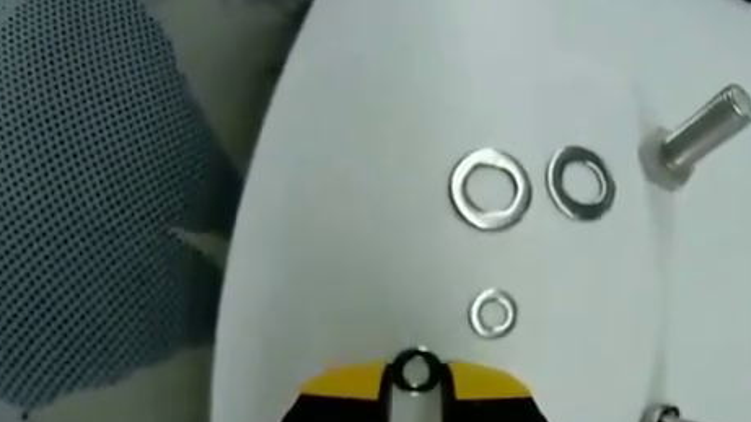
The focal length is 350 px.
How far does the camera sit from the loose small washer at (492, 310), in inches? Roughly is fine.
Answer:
That's 5 in.
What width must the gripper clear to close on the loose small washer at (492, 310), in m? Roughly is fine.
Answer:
Around 0.02 m, I'd say.
